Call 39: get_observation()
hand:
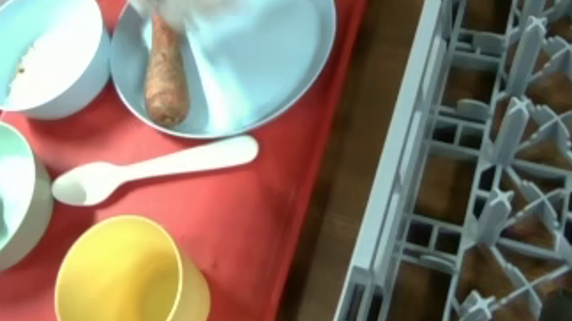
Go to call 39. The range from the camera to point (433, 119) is 384 mm.
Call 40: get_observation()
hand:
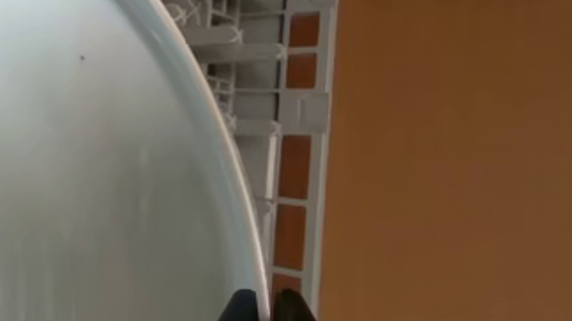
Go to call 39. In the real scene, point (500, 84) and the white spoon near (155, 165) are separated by 249 mm, point to point.
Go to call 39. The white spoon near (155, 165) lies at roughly 421 mm from the camera.
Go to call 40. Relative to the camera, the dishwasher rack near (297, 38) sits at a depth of 431 mm.
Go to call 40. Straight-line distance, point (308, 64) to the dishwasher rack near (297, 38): 22 mm.
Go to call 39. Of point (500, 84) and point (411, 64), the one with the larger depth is point (500, 84).
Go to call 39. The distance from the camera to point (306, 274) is 384 mm.
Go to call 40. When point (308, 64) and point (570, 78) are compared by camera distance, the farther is point (570, 78).
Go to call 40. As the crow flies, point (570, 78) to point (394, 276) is 249 mm.
